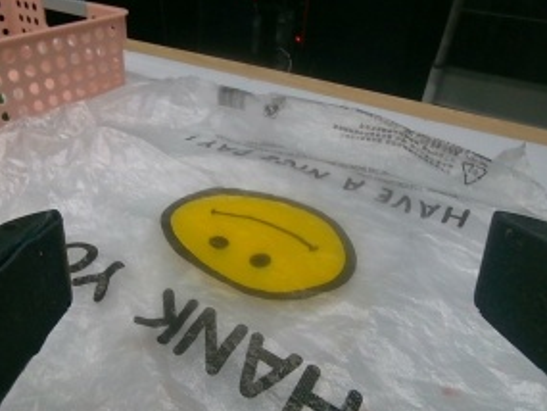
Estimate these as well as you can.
the point at column 382, row 8 minus the point at column 386, row 237 depth: 1393 millimeters
far object the point at column 315, row 406 vs the point at column 524, row 83: The point at column 524, row 83
distance between the point at column 386, row 237 and the thin plastic bag at column 148, row 191: 155 millimeters
viewer distance to the thin plastic bag at column 148, row 191: 277 millimeters
spatial distance the point at column 505, row 252 to the point at column 62, row 175: 287 millimeters
